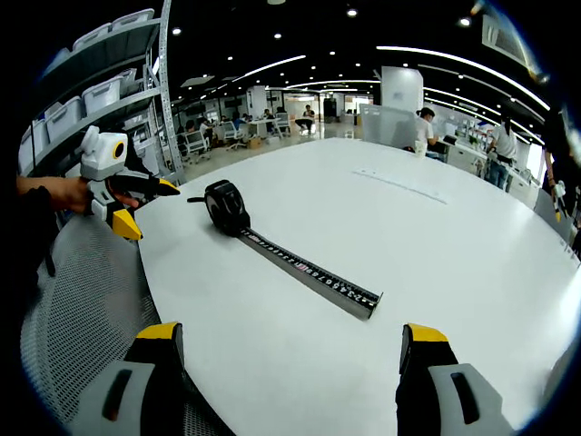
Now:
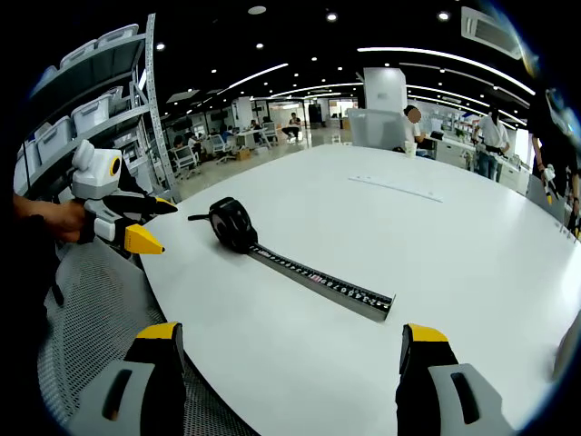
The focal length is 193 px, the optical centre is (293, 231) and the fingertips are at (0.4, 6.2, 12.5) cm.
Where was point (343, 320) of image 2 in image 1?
[325, 313]
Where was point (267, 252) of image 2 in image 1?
[257, 236]
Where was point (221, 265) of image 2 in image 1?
[211, 247]
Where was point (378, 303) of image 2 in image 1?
[364, 300]
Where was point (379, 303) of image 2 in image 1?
[365, 300]
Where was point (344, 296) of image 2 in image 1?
[329, 288]
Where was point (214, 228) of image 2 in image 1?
[209, 210]
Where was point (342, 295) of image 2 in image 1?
[327, 287]
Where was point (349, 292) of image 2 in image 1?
[334, 284]
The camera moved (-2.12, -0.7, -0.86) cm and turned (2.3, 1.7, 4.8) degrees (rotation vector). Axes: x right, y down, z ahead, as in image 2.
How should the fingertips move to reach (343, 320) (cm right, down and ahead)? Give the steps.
Match in image 1: (325, 313)
Lens distortion: too large to triangulate
Estimated depth ≈ 19.6 cm
Right of the camera ≈ 5.7 cm
Down from the camera ≈ 10.0 cm
Offset = (right, down, depth) − fingertips = (5.7, 10.0, 19.6) − (0.4, 6.2, 12.5) = (5.3, 3.8, 7.1) cm
Between the fingers? no
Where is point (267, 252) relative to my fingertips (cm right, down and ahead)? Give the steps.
Match in image 1: (257, 236)
Lens distortion: small
With the camera's turn undone = (257, 236) rotated by (-2.3, -1.7, -4.8) degrees = (252, 247)
Parallax in x = 252 − 267 = -15 px
Pixels from centre = 252 − 293 = -41 px
Depth = (focal length × move right − pixels from centre × move ahead) ÷ parallax = (193 × (-2.12) − (-41) × (-0.86)) ÷ (-15) = (-409.16 − 35.26) ÷ (-15) = -444.42 ÷ (-15) = 29.6 cm
Right of the camera ≈ -4.1 cm
Down from the camera ≈ 3.1 cm
Offset = (right, down, depth) − fingertips = (-4.1, 3.1, 29.6) − (0.4, 6.2, 12.5) = (-4.5, -3.1, 17.1) cm
Between the fingers? no
